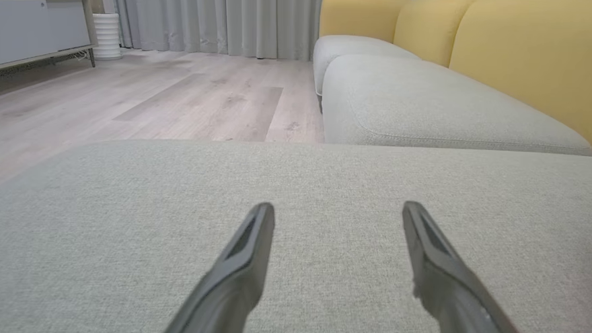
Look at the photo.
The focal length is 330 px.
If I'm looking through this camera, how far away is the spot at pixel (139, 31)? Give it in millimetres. 3591 mm
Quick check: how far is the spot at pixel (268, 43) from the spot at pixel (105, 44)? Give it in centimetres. 146.2 cm
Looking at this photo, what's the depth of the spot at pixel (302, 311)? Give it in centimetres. 19.8 cm
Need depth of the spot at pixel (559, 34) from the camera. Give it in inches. 33.0 in
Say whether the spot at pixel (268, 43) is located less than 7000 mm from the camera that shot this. Yes
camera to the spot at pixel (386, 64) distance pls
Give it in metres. 1.241 m
